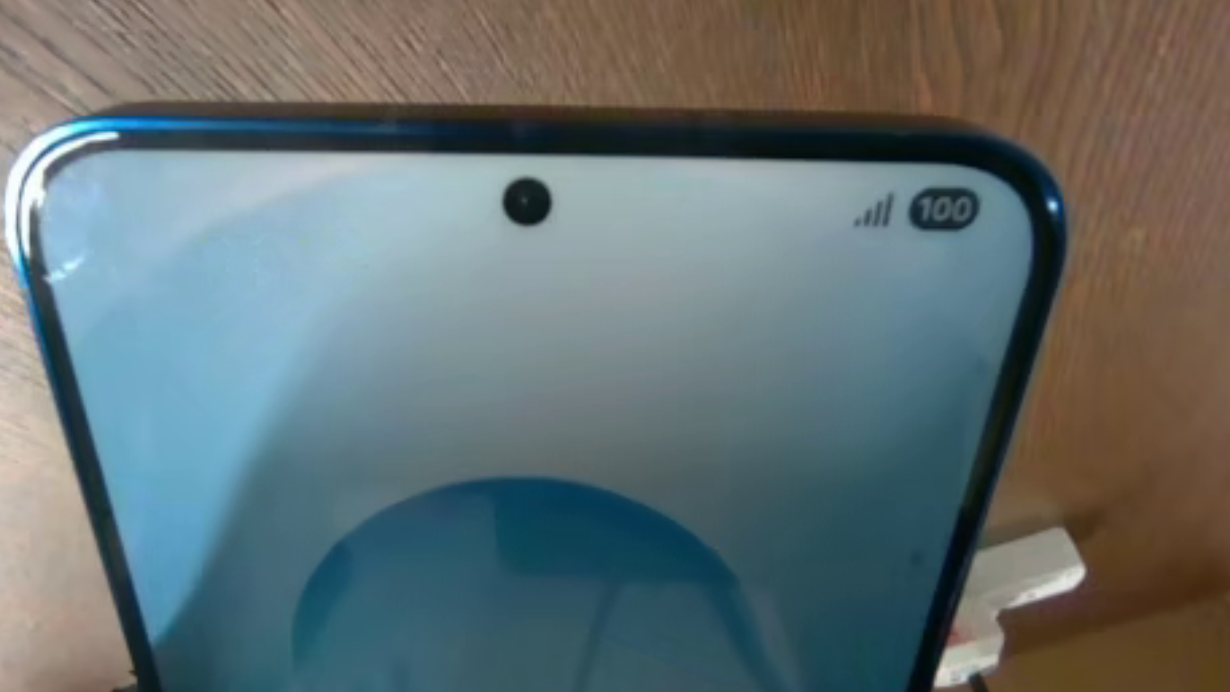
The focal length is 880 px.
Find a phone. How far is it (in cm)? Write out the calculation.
Position in the image: (536, 386)
Opposite edges: (90, 507), (981, 513)
Size in the image = √((981 − 90)² + (513 − 507)²) = 891 px
Physical size ≈ 7.6 cm
Distance from the camera = focal length × physical size / size in the image = 880 × 7.6 / 891 = 7.5 cm
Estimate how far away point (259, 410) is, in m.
0.070
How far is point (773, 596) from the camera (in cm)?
7.8
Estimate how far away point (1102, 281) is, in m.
0.270
